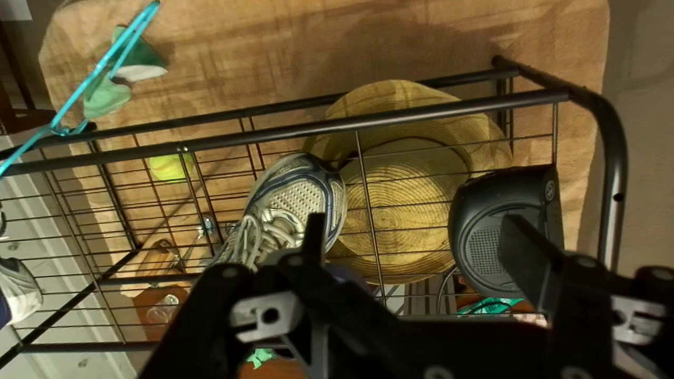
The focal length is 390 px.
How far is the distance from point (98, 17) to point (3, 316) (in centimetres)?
54.3

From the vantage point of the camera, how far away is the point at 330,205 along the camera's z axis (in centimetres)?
38.2

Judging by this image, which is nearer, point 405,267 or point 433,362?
point 433,362

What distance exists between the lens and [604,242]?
0.303 meters

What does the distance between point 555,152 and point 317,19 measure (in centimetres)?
44.4

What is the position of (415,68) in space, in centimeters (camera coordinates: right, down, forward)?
(12.9, -20.8, 65.5)

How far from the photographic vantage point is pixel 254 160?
29.84 inches

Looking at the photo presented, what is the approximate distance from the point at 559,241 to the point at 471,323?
1.186 feet

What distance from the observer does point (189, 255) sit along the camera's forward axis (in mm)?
872

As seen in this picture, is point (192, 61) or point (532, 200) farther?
point (192, 61)

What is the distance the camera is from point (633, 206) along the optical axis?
146.0cm

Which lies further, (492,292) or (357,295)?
(492,292)

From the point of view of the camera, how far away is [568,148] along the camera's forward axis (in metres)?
0.673

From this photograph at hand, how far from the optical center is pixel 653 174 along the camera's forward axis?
1.402 m

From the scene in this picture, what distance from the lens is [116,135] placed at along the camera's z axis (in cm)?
62.2

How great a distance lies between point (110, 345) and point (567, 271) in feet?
2.156

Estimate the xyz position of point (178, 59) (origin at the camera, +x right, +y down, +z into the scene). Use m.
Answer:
(-0.294, -0.242, 0.707)

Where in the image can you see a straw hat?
(400, 210)
